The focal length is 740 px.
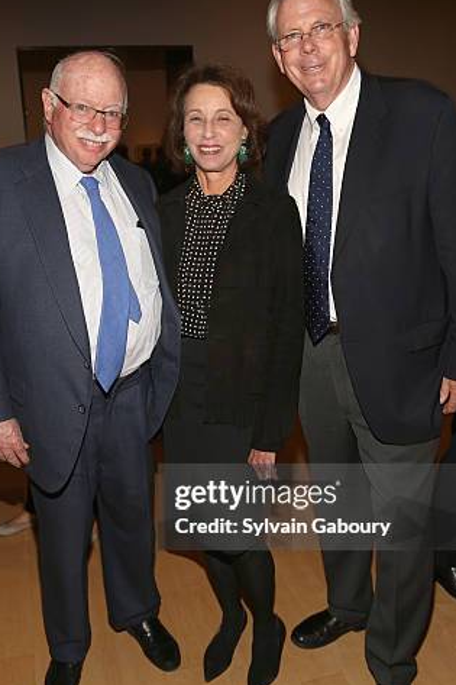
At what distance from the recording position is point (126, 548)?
2484mm

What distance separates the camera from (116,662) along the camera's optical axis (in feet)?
8.37

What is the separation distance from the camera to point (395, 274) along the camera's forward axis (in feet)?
6.56

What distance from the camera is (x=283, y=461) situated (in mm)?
4163

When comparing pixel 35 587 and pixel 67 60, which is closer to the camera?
pixel 67 60

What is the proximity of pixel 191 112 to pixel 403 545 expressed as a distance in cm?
138

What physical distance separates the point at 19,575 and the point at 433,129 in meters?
2.37

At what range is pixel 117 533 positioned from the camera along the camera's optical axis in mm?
2469

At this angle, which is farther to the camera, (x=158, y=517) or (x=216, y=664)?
(x=158, y=517)

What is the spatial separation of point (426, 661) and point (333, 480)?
71 cm

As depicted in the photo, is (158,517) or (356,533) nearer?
(356,533)

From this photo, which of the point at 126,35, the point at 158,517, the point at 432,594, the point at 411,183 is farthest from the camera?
the point at 126,35

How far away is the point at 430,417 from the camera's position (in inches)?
83.6

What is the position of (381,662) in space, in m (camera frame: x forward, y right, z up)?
(2.27, 0.47, -0.99)

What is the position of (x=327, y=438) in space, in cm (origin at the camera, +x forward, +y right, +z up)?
(237, 32, -31)

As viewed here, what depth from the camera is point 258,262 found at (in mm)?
2045

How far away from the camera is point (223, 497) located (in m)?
2.13

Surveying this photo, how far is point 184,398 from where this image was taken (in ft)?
7.22

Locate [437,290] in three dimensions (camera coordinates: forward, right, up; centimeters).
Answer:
(205, 58, 14)

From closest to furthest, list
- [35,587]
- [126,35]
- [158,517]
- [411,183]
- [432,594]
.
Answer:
[411,183] < [432,594] < [35,587] < [158,517] < [126,35]

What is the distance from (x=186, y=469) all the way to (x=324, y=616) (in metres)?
0.88

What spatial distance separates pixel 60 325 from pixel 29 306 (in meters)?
0.09

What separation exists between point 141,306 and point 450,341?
2.89ft
